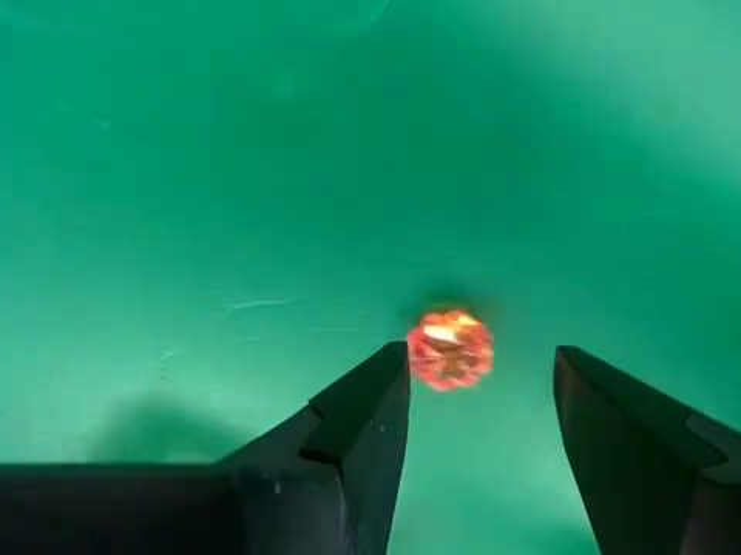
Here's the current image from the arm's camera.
Question: lateral offset of the tiny round trinket from the end effector's fingertips.
Answer: Left 0.007m

Question: Ignoring left-right and up-down, how far ahead of the fingers along the gripper's axis is the tiny round trinket?
Answer: Roughly 0.032m

